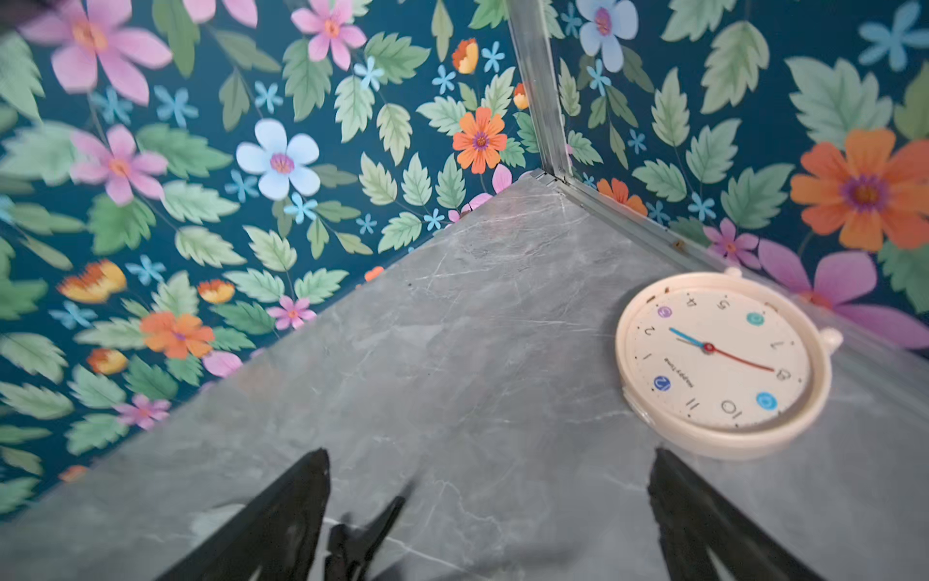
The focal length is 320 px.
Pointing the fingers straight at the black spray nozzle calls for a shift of 3.7 inches to the left and 7.5 inches down.
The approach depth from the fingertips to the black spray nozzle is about 3.2 inches.
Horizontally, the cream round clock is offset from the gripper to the right.
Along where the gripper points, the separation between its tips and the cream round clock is 4.6 inches.
